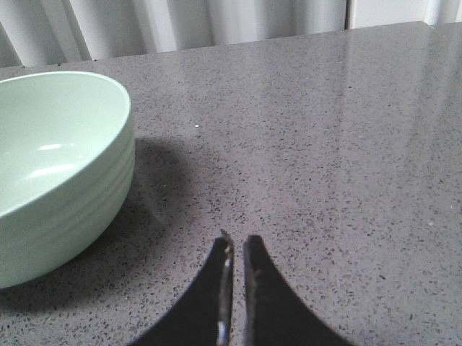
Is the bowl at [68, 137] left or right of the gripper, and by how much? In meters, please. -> left 0.154 meters
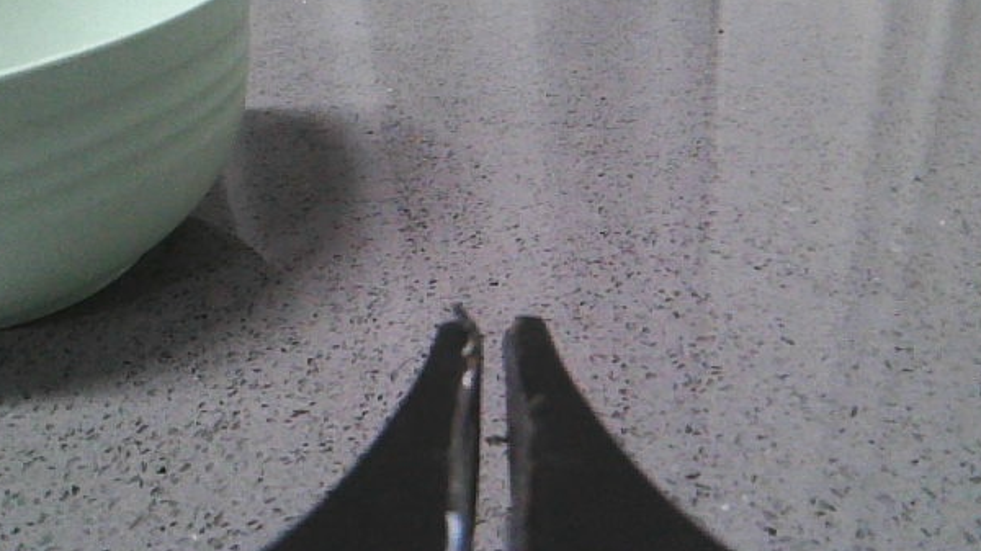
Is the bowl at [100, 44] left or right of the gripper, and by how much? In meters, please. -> left 0.095 meters
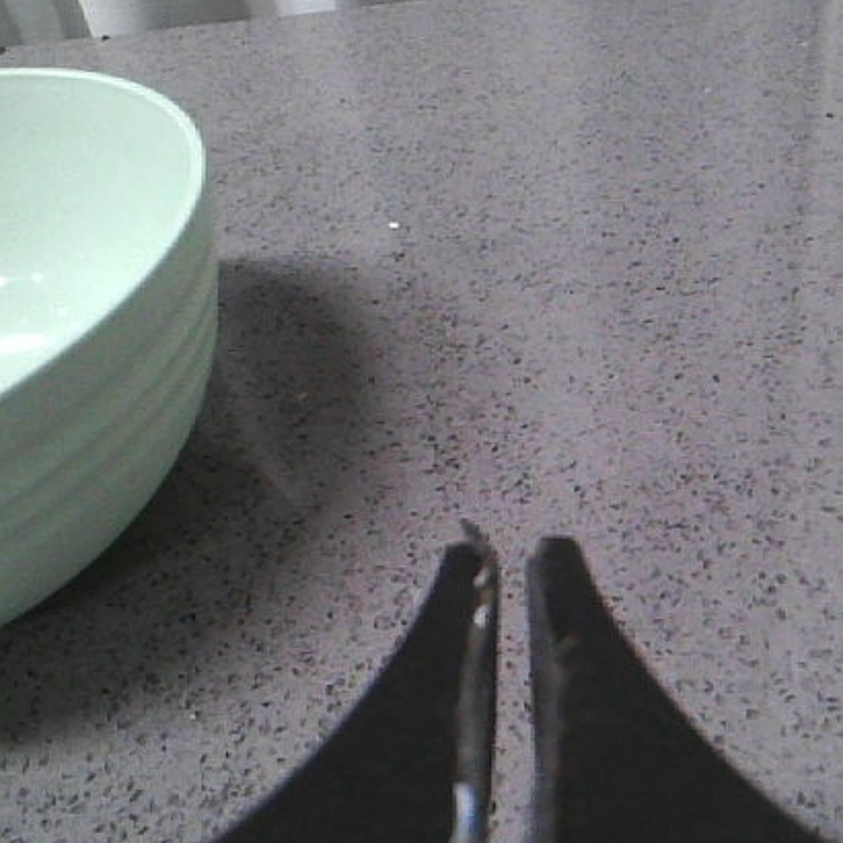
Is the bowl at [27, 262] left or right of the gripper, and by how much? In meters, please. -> left 0.154 meters
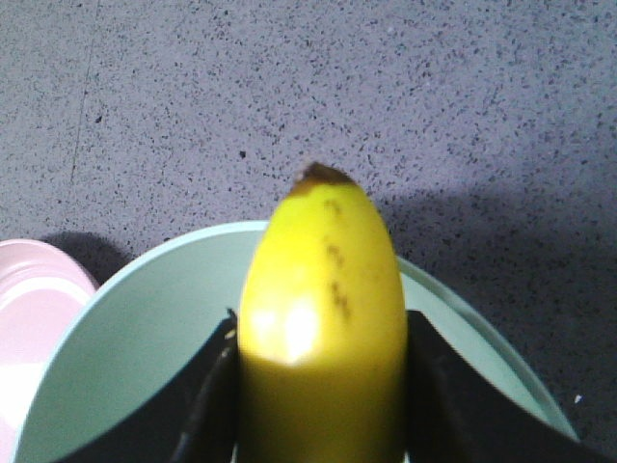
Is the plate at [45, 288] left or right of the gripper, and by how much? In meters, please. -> left 0.177 meters
